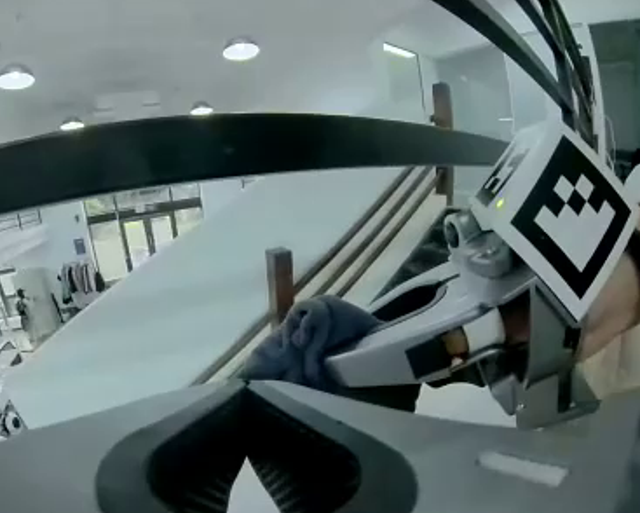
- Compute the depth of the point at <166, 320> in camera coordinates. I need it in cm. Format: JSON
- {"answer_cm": 144}
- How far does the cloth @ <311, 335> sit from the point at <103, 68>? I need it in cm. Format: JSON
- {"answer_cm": 606}
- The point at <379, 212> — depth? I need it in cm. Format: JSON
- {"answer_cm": 223}
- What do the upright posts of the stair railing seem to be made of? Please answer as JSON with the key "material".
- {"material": "wood"}
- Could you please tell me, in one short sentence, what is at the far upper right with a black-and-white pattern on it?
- It is a white, box-like marker with a black-and-white square pattern, mounted on a gripper.
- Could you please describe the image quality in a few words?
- Slightly blurry, with wide-angle distortion.
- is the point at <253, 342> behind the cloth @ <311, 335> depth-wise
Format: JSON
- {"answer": true}
